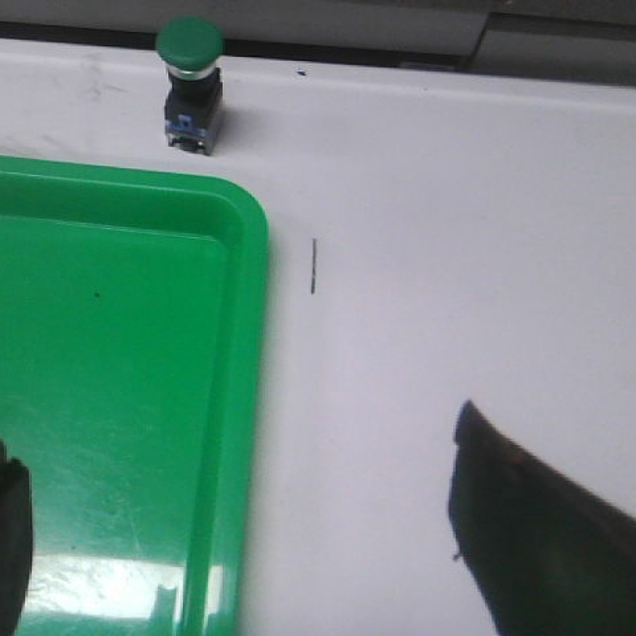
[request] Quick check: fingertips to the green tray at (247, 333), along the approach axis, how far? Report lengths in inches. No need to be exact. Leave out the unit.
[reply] 8
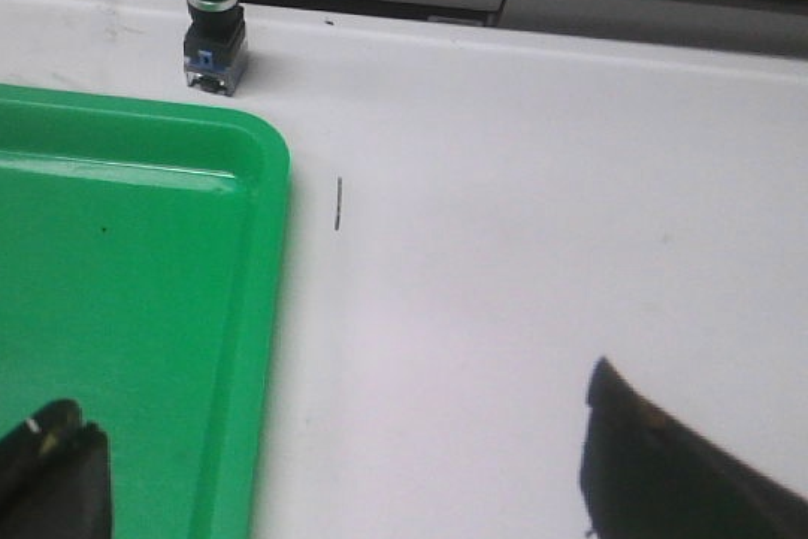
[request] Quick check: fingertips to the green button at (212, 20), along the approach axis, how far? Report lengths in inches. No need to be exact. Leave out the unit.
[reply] 13
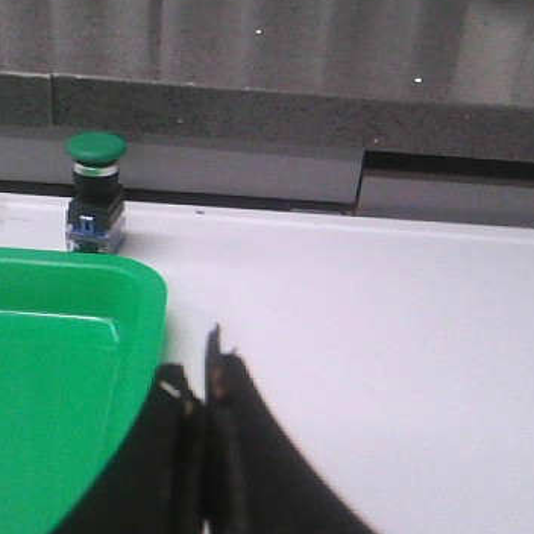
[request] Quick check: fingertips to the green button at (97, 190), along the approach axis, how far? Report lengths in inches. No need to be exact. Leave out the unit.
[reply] 13
